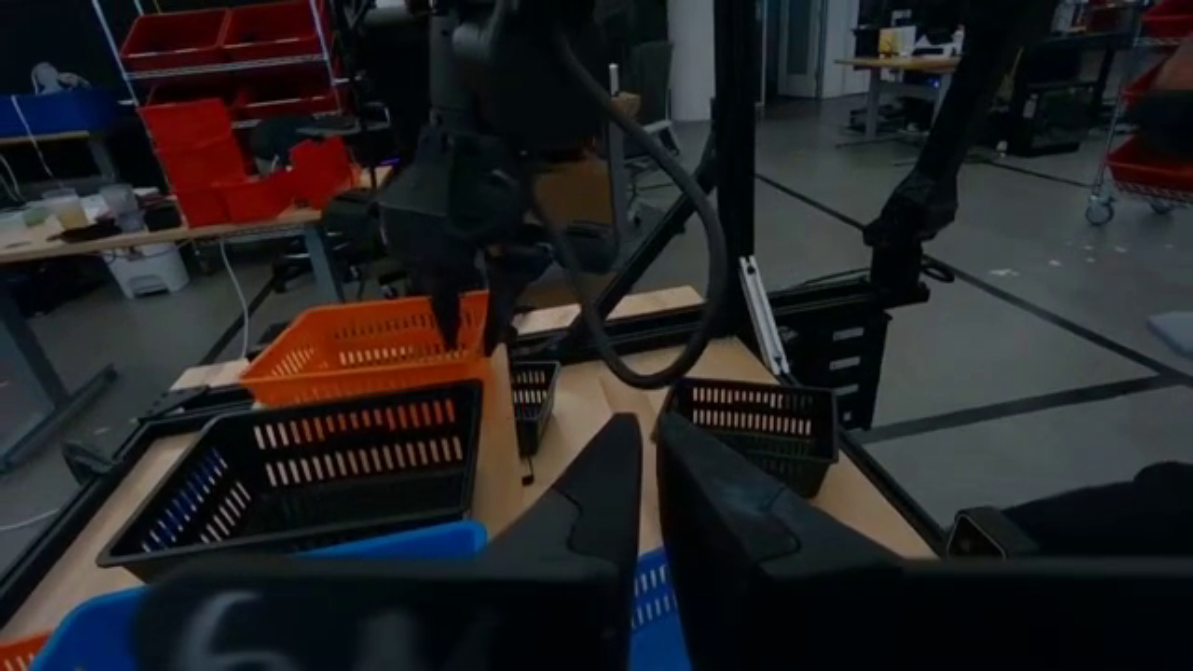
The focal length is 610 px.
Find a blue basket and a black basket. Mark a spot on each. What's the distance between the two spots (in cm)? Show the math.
Blue basket: pixel (88, 642), depth ≈ 19.5 cm
Black basket: pixel (772, 420), depth ≈ 60.4 cm
Difference in the image plane ≈ 33.9 cm
Depth difference = 60.4 − 19.5 = 40.9 cm
Distance = √(difference in the image plane² + depth difference²) = √(33.9² + 40.9²) = 53.1 cm
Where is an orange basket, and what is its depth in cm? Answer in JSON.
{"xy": [355, 351], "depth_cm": 47.1}
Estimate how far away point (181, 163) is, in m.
1.964
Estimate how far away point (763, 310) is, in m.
0.750
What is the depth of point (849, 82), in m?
6.283
